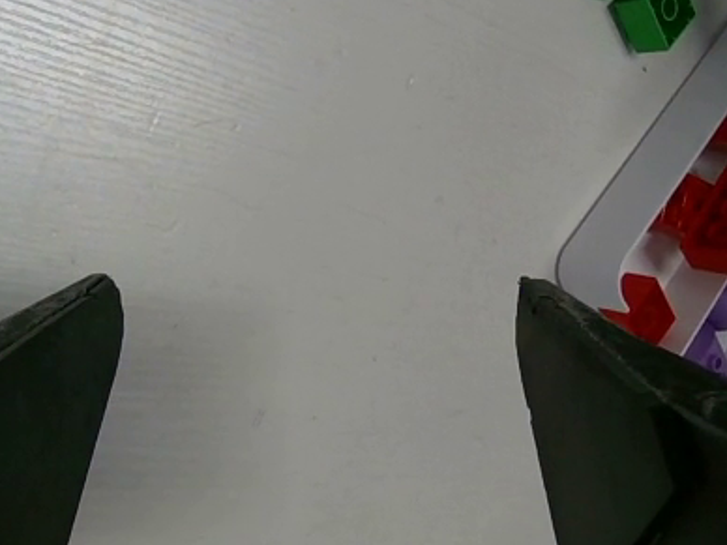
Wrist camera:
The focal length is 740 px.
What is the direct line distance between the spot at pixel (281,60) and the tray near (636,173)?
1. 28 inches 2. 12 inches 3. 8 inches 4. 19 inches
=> 3.
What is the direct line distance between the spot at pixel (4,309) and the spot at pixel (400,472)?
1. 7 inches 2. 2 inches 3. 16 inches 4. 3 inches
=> 1.
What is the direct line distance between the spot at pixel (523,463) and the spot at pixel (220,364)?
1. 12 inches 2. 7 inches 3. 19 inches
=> 2.
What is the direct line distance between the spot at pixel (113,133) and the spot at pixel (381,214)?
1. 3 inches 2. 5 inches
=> 2.
